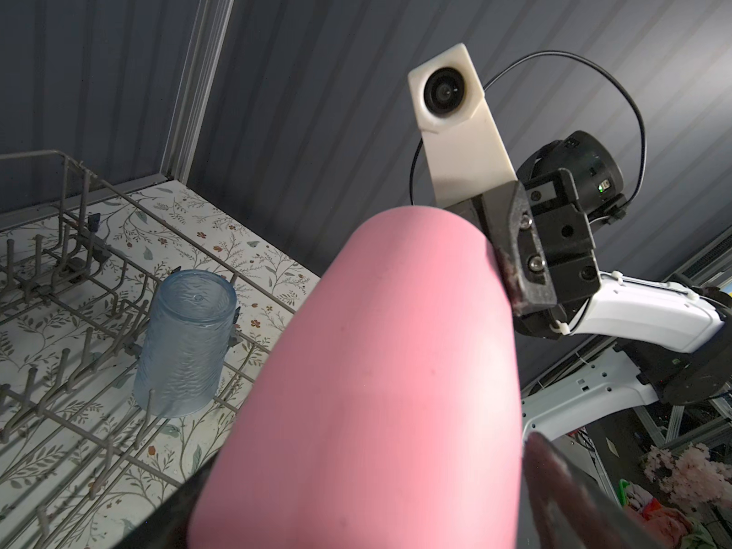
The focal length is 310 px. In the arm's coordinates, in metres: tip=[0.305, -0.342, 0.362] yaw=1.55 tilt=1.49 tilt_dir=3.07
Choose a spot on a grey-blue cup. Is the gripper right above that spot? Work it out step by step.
Grey-blue cup: pixel (187, 342)
Where the gripper would land: below the image
Offset right in the image ≈ -0.102 m
Offset up in the image ≈ 0.158 m
Image right, in the arm's axes = (cos(yaw), sin(yaw)) = (cos(1.55), sin(1.55)) = (0.021, 1.000)
Image up, in the arm's axes = (-sin(yaw), cos(yaw)) = (-1.000, 0.021)
Move = offset right × image right + offset up × image up = -0.102 × (0.021, 1.000) + 0.158 × (-1.000, 0.021) = (-0.160, -0.099) m
New position = tip + move = (0.305, -0.342) + (-0.160, -0.099) = (0.145, -0.441) m
Distance to move = √((-0.160)² + (-0.099)²) = 0.188 m
Lined up (within 0.02 m)? 0.188 ≥ 0.02, so no
